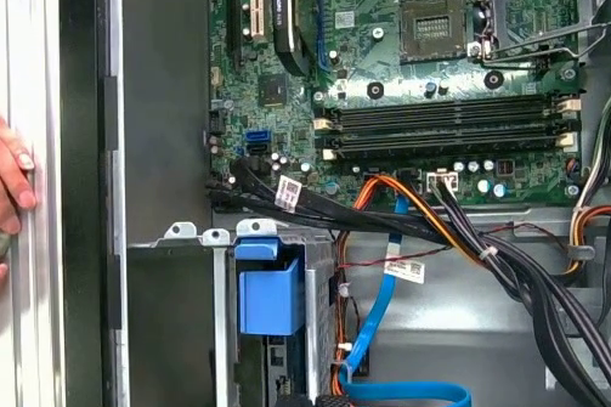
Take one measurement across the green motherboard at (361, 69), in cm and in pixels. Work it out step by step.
Real size ≈ 24.4 cm
Edge pixels: (211, 69), (581, 69)
Apparent size = 581 - 211 = 370 px
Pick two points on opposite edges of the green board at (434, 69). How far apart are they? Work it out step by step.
Real size ≈ 24.3 cm
Edge pixels: (211, 69), (578, 69)
Apparent size = 578 - 211 = 367 px
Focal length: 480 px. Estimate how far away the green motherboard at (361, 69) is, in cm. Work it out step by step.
Depth = focal length × real size / apparent size = 480 × 24.4 / 370 = 31.7 cm
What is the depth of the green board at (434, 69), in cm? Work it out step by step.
Depth = focal length × real size / apparent size = 480 × 24.3 / 367 = 31.8 cm
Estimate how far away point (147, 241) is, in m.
0.251
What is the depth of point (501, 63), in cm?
30.8
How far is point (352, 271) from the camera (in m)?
0.347
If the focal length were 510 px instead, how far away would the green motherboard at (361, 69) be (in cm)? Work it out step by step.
Depth = focal length × real size / apparent size = 510 × 24.4 / 370 = 33.6 cm
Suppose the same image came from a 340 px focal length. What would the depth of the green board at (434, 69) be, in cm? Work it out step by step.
Depth = focal length × real size / apparent size = 340 × 24.3 / 367 = 22.5 cm
